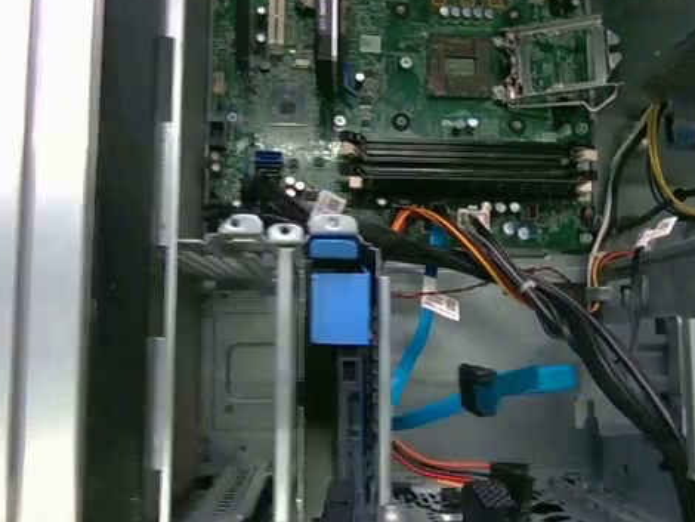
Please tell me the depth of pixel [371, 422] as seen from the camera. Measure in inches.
9 in
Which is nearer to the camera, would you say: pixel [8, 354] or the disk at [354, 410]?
The disk at [354, 410]
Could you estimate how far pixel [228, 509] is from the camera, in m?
0.26 m
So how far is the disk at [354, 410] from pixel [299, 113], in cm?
22 cm
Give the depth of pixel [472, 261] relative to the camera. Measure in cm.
32 cm
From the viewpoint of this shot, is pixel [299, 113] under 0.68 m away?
Yes
